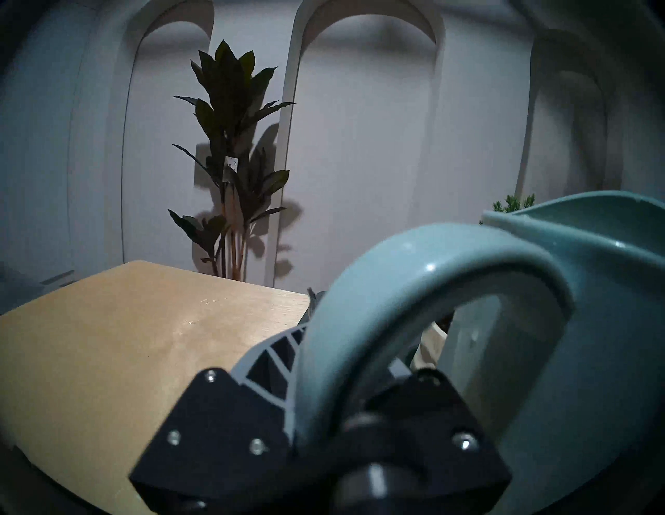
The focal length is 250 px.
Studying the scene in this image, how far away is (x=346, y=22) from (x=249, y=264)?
1.569 metres

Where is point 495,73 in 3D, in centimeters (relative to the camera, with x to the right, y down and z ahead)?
(86.7, -94.2, 109.2)

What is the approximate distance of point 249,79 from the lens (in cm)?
104.7

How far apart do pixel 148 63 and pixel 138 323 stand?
7.093 feet

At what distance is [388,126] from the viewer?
4.637 feet

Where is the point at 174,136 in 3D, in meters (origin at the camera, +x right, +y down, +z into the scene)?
(-1.040, -0.813, 1.582)

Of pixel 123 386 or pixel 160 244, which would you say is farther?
pixel 160 244

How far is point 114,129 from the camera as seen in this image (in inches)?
60.42

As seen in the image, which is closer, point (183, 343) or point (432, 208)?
point (183, 343)

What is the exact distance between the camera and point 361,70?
135.6 centimetres

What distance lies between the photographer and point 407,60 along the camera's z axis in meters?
1.307

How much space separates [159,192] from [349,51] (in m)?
1.572

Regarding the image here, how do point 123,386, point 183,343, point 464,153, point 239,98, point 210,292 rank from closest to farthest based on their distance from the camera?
point 123,386 < point 183,343 < point 210,292 < point 239,98 < point 464,153

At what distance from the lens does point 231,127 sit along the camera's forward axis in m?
1.149

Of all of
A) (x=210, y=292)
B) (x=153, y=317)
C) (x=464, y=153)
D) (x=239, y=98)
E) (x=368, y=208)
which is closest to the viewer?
(x=153, y=317)

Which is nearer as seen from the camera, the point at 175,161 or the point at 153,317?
the point at 153,317

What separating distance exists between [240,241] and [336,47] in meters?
1.280

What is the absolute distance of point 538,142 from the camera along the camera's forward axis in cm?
130.0

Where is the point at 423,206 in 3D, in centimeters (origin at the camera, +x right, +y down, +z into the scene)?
(50.5, -26.0, 130.8)

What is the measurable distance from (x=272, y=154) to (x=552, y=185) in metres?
1.701

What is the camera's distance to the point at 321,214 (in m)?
1.584

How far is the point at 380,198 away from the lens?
4.969ft

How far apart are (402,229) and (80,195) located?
235.5cm
